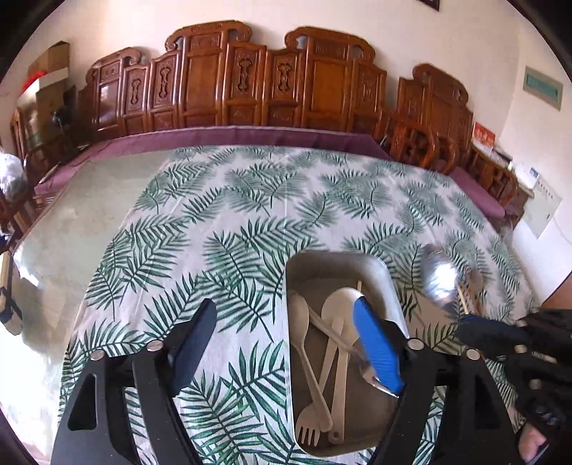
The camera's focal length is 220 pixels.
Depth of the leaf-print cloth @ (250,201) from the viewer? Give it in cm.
39.0 centimeters
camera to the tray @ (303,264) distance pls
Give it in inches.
9.9 inches
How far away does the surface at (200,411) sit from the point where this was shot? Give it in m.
0.156 meters
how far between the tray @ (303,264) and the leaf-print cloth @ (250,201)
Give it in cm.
19.1 centimeters
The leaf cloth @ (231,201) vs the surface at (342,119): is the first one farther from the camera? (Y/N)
N
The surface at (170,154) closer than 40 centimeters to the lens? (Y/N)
N
